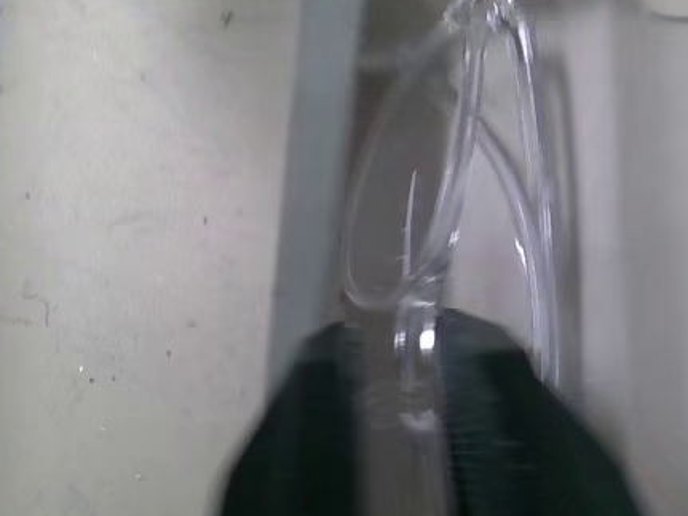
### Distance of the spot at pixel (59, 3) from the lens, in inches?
around 6.8 inches

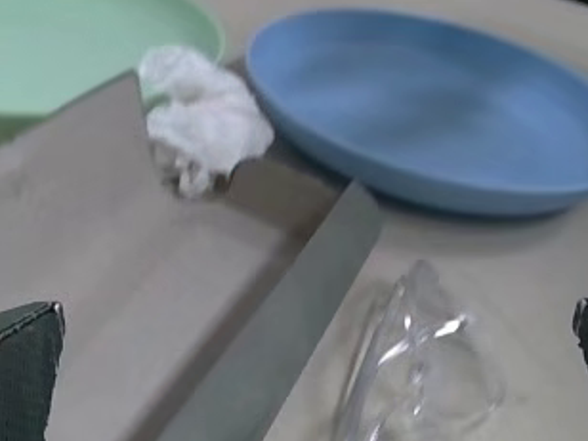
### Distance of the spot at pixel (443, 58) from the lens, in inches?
around 18.0 inches

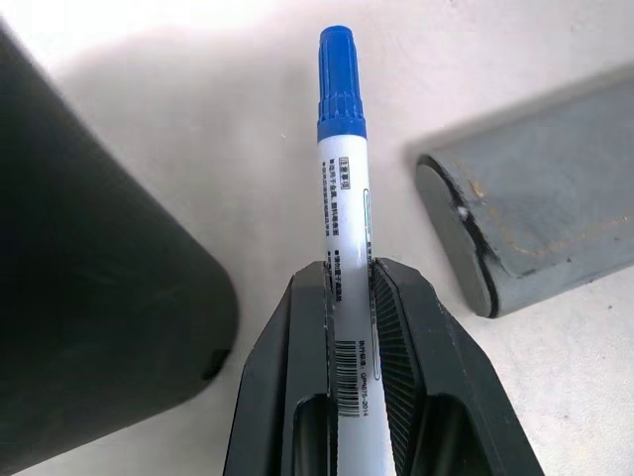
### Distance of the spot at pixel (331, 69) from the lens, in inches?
around 4.3 inches

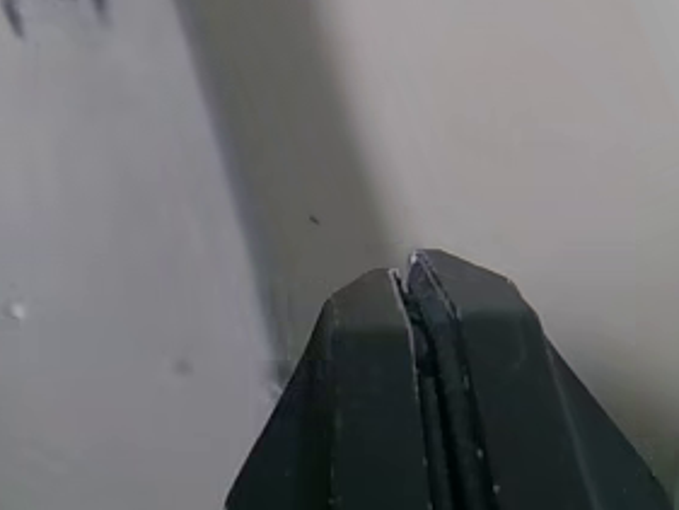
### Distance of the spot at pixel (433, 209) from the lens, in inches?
around 5.8 inches

